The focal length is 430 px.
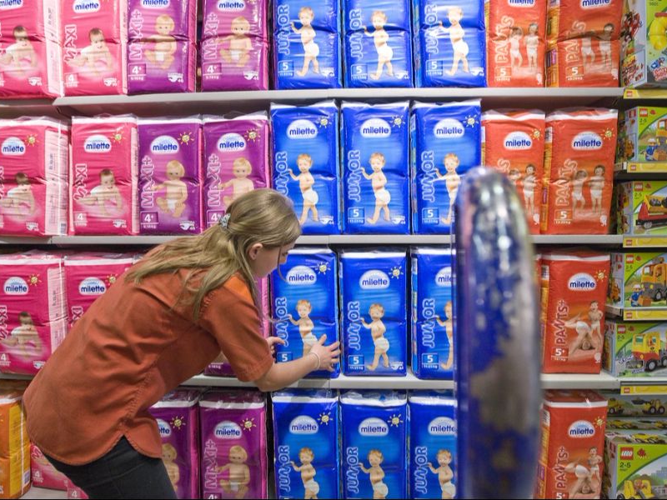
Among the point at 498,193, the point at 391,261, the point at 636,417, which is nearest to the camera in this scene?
the point at 498,193

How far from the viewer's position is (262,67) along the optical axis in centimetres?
182

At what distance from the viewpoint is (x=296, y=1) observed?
1.80 m

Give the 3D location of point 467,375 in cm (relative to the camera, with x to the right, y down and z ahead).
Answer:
(16, 15, 51)

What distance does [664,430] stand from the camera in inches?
76.3

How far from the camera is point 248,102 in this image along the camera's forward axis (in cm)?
192

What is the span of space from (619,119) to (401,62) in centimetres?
104

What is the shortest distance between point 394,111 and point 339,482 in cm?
157

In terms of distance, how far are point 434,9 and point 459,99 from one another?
14.7 inches

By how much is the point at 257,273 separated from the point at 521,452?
3.29 ft

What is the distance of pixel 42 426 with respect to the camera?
1.21 m

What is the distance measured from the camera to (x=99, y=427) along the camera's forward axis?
3.90ft

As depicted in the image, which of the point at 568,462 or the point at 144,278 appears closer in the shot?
the point at 144,278

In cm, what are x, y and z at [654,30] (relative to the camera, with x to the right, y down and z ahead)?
(130, -89, 174)

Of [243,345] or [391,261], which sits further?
[391,261]

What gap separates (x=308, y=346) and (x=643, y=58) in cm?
180

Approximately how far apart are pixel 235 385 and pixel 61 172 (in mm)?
1231

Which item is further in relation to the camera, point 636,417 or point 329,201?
point 636,417

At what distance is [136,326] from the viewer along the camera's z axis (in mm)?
1204

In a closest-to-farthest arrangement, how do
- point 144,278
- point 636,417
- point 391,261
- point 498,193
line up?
point 498,193
point 144,278
point 391,261
point 636,417

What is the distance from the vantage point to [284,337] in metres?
1.80

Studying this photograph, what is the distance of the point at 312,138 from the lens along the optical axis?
1.77 metres

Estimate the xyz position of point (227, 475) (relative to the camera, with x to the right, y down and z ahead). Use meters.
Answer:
(-0.45, 0.95, 1.82)
